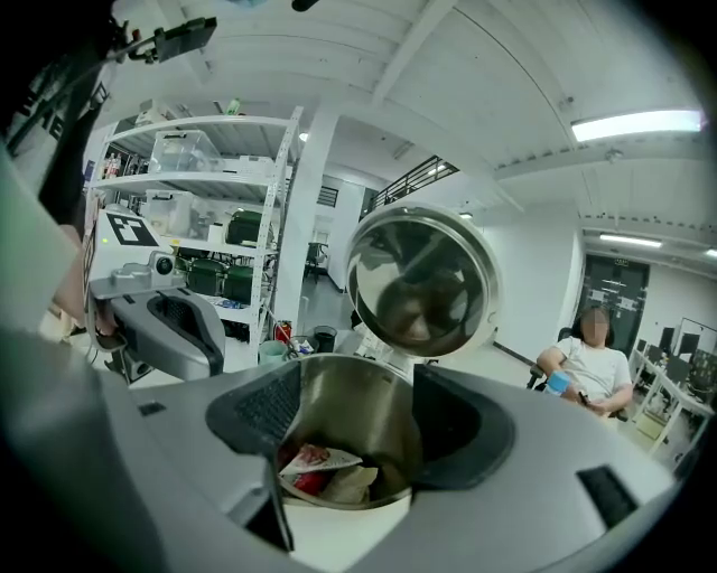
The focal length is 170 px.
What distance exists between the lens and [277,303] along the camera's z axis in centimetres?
140.4

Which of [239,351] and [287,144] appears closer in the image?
[287,144]

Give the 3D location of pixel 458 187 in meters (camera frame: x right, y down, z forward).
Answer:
(1.973, -1.859, 2.721)

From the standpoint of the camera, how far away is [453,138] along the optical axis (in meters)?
1.638

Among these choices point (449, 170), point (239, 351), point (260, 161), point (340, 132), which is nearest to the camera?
point (260, 161)

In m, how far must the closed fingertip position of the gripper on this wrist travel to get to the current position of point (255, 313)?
1.067

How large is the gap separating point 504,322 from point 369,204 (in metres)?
6.449

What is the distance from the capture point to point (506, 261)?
8.919 feet

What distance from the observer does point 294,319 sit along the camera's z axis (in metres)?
1.472

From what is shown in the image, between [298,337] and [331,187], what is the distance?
23.193ft

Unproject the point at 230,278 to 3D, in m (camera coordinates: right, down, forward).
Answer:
(-0.889, -0.035, 1.021)

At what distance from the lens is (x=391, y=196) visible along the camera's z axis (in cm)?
570.4

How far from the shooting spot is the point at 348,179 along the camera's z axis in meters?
6.313

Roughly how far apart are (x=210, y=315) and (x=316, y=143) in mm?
1710

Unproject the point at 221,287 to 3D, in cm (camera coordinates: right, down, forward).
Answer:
(-107.3, 3.1, 112.3)

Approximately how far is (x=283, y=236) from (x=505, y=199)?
386.9 cm

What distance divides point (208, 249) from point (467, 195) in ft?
12.957

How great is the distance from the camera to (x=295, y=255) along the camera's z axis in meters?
1.383

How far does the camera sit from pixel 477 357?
222.9cm

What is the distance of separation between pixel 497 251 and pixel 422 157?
3.202 metres

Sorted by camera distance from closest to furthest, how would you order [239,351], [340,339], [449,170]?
[239,351], [340,339], [449,170]

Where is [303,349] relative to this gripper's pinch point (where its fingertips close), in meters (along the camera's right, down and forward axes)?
(-0.373, 0.417, 1.006)

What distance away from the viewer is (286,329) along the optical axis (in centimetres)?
137.4

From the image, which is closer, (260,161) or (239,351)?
(260,161)

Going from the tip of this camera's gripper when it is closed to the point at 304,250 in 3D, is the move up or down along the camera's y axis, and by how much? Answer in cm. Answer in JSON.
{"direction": "up", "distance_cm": 33.7}

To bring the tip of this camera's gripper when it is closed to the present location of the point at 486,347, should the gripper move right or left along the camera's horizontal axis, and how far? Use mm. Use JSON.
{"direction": "right", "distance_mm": 2446}

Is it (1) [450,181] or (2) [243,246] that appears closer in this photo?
(2) [243,246]
